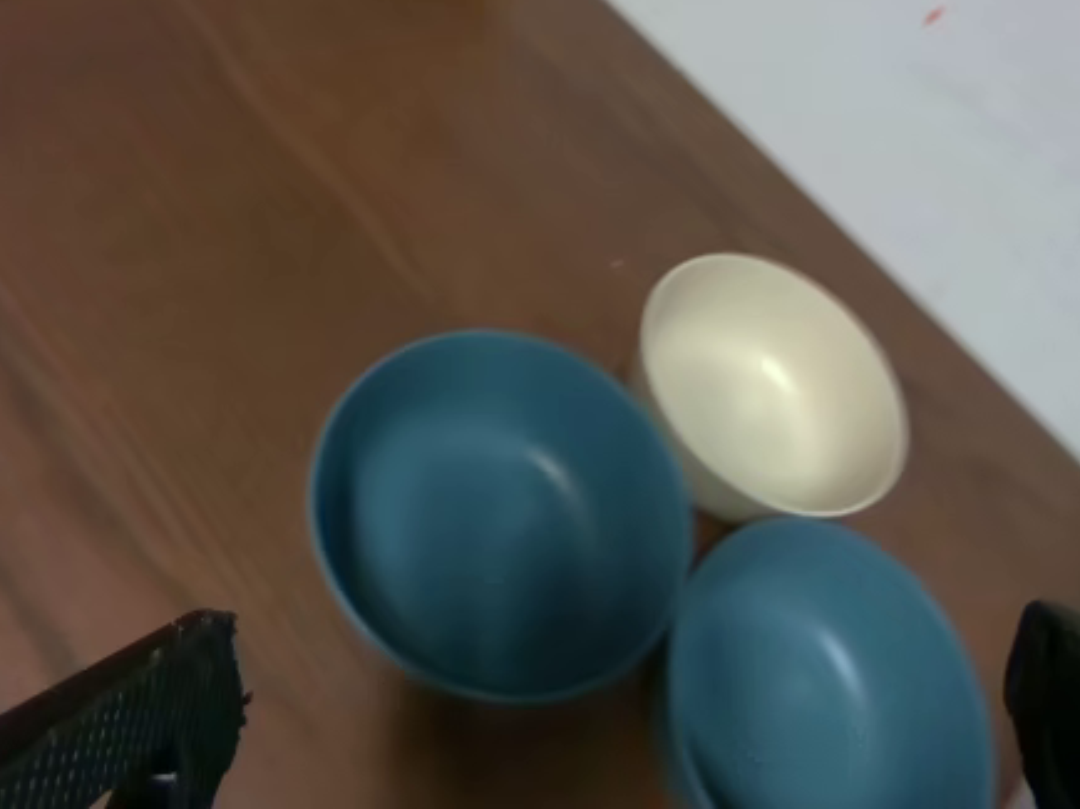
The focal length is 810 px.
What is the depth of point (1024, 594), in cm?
52.1
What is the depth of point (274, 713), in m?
0.320
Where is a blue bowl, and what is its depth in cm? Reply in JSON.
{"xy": [500, 507], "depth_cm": 40.8}
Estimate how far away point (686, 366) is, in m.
0.510
